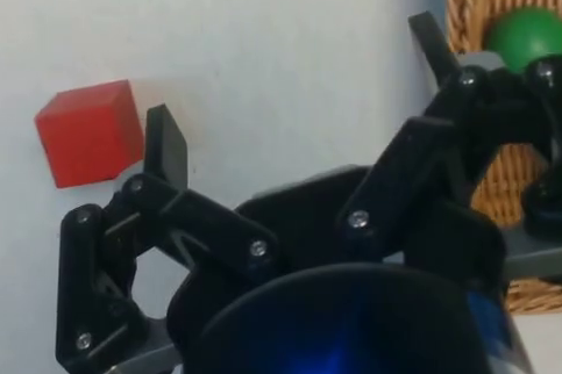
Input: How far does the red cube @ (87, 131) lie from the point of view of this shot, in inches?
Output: 16.5
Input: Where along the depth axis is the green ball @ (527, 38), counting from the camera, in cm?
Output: 36.8
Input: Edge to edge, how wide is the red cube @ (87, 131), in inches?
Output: 2.5
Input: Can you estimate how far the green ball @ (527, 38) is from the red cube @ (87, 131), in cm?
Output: 24.5
